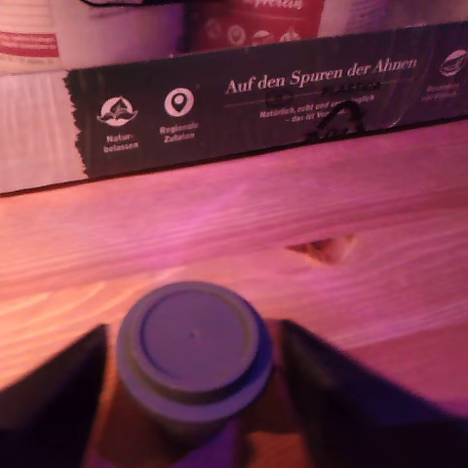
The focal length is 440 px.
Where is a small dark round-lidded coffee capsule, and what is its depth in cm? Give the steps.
Position in the image: (194, 345)
Endpoints: (140, 300), (246, 405)
Span in the image = sqrt((246 - 140)^2 + (405 - 300)^2) = 149 px
Real span: about 3.4 cm
Distance from the camera = focal length * real span / span in the image = 440 * 3.4 / 149 = 10.0 cm
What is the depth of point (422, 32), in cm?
19.0
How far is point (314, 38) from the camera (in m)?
0.179
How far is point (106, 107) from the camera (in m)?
0.176
